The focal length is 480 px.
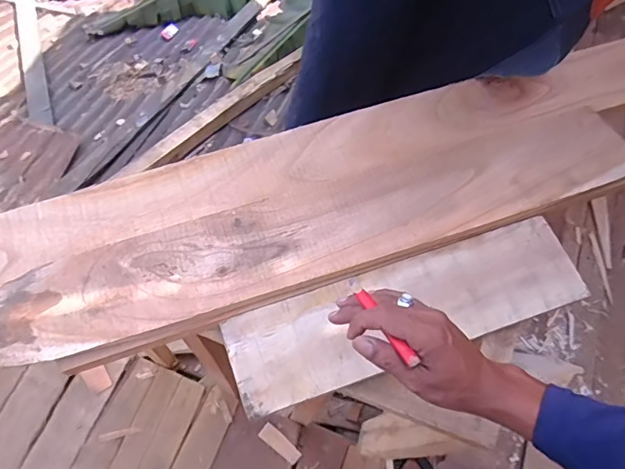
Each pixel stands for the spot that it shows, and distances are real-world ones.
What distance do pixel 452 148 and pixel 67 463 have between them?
1195mm

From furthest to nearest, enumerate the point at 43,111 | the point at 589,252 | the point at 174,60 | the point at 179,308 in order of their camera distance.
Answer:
1. the point at 174,60
2. the point at 43,111
3. the point at 589,252
4. the point at 179,308

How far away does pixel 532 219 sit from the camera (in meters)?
0.66

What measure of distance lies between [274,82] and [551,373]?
1833 mm

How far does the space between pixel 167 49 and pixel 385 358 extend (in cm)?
269.6

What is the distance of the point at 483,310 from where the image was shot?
24.06 inches

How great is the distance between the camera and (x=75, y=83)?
250.7 cm

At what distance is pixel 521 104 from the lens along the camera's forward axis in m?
0.73

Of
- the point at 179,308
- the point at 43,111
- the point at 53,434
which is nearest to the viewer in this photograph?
the point at 179,308

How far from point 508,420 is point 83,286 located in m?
0.47

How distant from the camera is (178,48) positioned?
2.68 meters

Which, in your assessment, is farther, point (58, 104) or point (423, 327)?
point (58, 104)

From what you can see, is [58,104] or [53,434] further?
[58,104]

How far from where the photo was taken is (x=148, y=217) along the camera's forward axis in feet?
2.09

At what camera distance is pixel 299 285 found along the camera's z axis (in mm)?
584

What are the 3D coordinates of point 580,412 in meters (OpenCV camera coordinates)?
(0.210, 0.139, 0.384)

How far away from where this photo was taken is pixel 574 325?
4.673 feet

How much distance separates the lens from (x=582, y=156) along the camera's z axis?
0.67m

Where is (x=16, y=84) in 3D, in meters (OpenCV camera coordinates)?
(-1.525, -0.769, 2.437)

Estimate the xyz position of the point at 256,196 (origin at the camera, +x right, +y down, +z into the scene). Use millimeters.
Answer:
(-78, -52, 657)

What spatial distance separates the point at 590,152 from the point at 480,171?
6.25 inches

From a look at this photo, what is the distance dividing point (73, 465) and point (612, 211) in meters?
1.73

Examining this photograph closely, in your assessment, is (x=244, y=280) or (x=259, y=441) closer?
(x=244, y=280)
